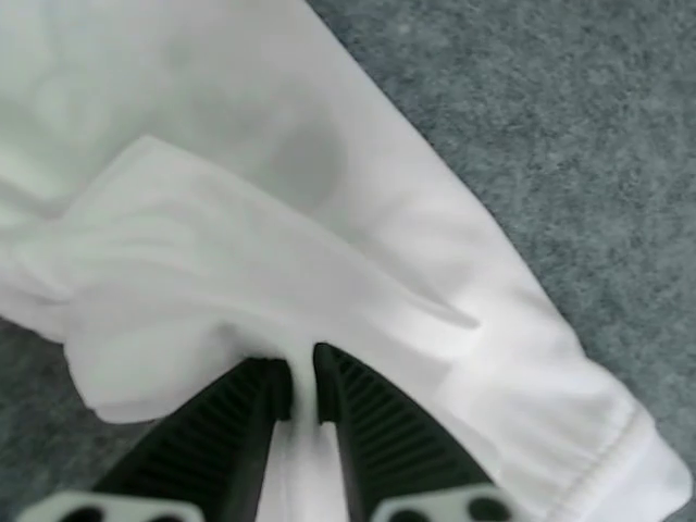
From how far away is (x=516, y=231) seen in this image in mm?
170

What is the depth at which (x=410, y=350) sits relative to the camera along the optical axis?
0.454 feet

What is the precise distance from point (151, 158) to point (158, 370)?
0.058 m

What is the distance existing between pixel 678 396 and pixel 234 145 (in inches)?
6.87

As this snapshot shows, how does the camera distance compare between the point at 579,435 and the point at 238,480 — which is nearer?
the point at 238,480

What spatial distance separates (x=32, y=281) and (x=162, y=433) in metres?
0.069

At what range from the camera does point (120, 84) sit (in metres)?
0.143

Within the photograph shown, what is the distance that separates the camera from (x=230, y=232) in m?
0.136

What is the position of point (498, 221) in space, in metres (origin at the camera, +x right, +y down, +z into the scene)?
(0.053, -0.012, 0.169)

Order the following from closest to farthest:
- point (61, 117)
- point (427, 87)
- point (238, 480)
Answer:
1. point (238, 480)
2. point (61, 117)
3. point (427, 87)

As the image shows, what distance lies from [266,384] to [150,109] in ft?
0.286

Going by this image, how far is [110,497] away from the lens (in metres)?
0.075

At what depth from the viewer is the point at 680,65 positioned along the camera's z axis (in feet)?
0.586

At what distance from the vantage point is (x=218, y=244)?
13.5cm

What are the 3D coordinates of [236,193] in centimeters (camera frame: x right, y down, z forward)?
(-3.0, -1.8, 13.8)

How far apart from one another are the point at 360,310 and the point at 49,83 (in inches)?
4.29

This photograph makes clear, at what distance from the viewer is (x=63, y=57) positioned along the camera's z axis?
142 mm

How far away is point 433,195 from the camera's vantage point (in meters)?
0.145

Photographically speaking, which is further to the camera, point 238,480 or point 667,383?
point 667,383

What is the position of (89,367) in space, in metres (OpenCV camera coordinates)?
(-0.067, 0.029, 0.131)

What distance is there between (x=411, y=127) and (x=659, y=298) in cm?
11.0

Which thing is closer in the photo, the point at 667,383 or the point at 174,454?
the point at 174,454

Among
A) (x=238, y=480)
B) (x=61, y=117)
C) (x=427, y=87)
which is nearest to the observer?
(x=238, y=480)
